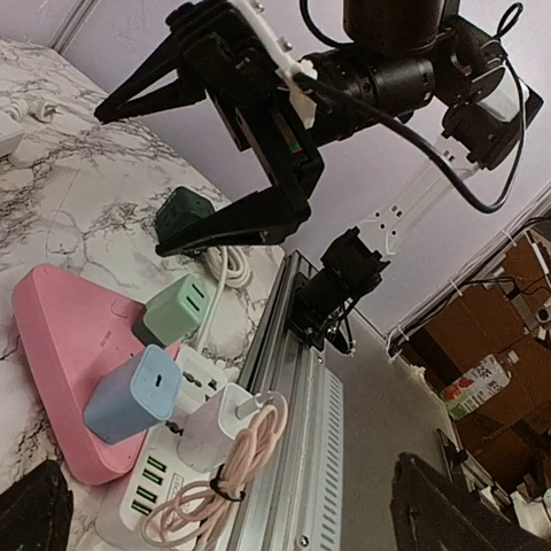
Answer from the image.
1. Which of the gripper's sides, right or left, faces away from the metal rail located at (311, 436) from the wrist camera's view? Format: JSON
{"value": "left"}
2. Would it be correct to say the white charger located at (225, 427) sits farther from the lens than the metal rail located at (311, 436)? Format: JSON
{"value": "no"}
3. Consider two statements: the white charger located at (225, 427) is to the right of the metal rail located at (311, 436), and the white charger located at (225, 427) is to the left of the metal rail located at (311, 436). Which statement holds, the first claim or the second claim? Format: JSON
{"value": "the second claim"}
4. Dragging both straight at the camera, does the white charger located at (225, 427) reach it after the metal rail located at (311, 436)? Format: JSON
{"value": "no"}
